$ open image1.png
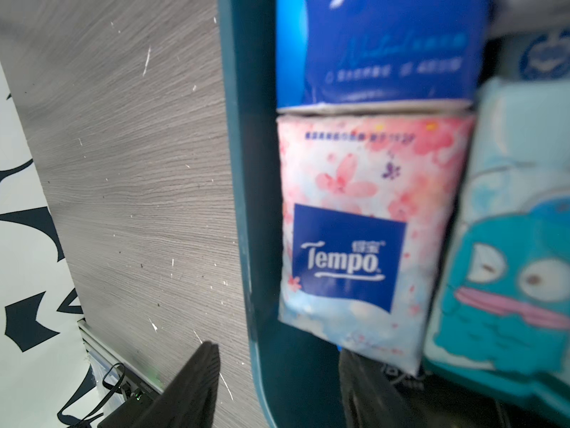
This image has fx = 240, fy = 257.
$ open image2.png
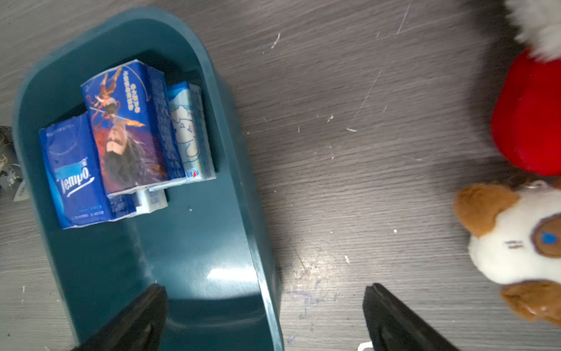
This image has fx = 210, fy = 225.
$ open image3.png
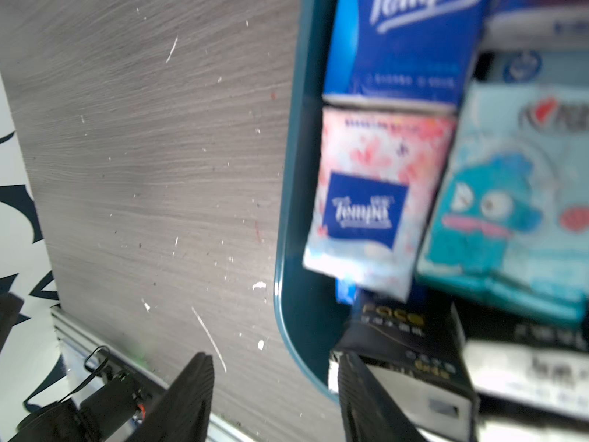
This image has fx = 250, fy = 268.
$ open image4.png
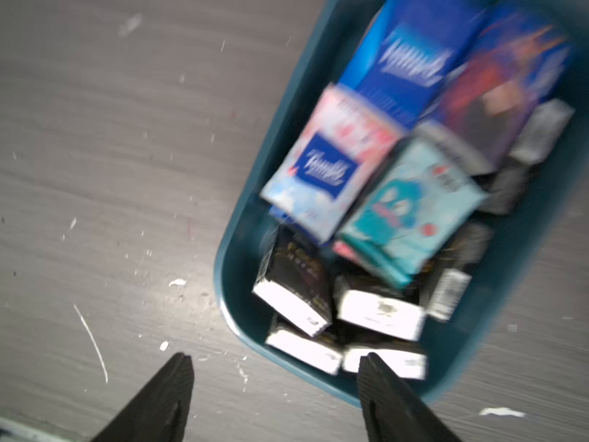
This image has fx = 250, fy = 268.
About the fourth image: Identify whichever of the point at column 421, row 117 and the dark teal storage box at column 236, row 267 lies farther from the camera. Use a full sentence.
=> Looking at the point at column 421, row 117 and the dark teal storage box at column 236, row 267, the one further back is the dark teal storage box at column 236, row 267.
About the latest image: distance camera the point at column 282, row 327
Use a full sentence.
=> As far as I can tell, the point at column 282, row 327 is 159 millimetres from the camera.
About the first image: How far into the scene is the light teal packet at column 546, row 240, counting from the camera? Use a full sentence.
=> Measured from the camera, the light teal packet at column 546, row 240 is 49 millimetres away.
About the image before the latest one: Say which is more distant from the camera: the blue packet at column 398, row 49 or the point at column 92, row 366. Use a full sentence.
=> Given the blue packet at column 398, row 49 and the point at column 92, row 366, the farther one from the lens is the point at column 92, row 366.
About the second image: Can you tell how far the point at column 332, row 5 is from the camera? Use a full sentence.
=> The point at column 332, row 5 is at a depth of 157 millimetres.
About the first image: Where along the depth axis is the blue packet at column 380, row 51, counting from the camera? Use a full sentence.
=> In camera coordinates, the blue packet at column 380, row 51 has a depth of 56 millimetres.
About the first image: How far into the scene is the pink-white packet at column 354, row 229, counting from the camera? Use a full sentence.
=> Seen from the camera, the pink-white packet at column 354, row 229 lies at a depth of 70 millimetres.
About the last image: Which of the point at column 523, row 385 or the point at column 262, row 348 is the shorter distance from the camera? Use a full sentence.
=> For the point at column 523, row 385 versus the point at column 262, row 348, closer to the camera is the point at column 262, row 348.
